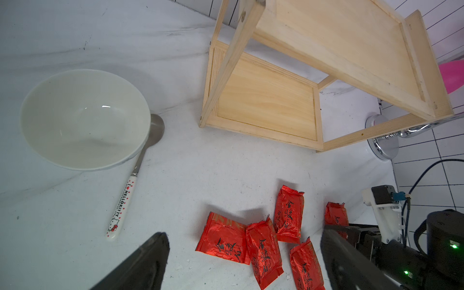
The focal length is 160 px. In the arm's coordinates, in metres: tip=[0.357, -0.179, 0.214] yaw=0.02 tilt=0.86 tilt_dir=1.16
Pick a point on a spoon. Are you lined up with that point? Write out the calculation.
Spoon: pixel (126, 198)
Spot straight below the gripper: (186, 211)
Error right in the picture ≈ -0.087 m
Error up in the picture ≈ 0.020 m
Picture right, in the arm's axes = (cos(yaw), sin(yaw)) = (cos(0.02), sin(0.02)) = (1.000, 0.020)
Picture up, in the arm's axes = (-sin(yaw), cos(yaw)) = (-0.020, 1.000)
Move = error right × picture right + error up × picture up = -0.087 × (1.000, 0.020) + 0.020 × (-0.020, 1.000) = (-0.087, 0.018) m
New position = tip + move = (0.357, -0.179) + (-0.087, 0.018) = (0.270, -0.161) m
Distance to move = √((-0.087)² + 0.018²) = 0.089 m
Lined up (within 0.02 m)? 0.089 ≥ 0.02, so no
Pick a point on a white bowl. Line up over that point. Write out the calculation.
White bowl: pixel (83, 117)
Spot straight below the gripper: (186, 211)
Error right in the picture ≈ -0.155 m
Error up in the picture ≈ 0.123 m
Picture right, in the arm's axes = (cos(yaw), sin(yaw)) = (cos(0.02), sin(0.02)) = (1.000, 0.020)
Picture up, in the arm's axes = (-sin(yaw), cos(yaw)) = (-0.020, 1.000)
Move = error right × picture right + error up × picture up = -0.155 × (1.000, 0.020) + 0.123 × (-0.020, 1.000) = (-0.157, 0.120) m
New position = tip + move = (0.357, -0.179) + (-0.157, 0.120) = (0.200, -0.059) m
Distance to move = √((-0.157)² + 0.120²) = 0.198 m
Lined up before moving (within 0.02 m)? 0.198 ≥ 0.02, so no
